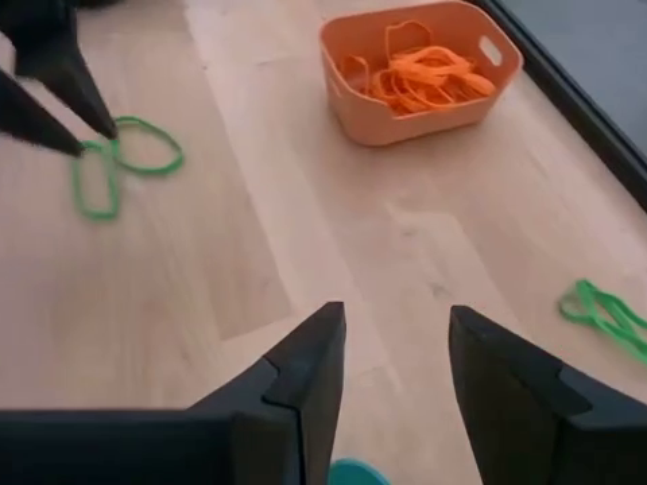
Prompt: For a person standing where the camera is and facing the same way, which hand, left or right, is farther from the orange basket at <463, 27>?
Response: Left.

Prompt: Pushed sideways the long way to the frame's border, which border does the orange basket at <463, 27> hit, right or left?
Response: Left.

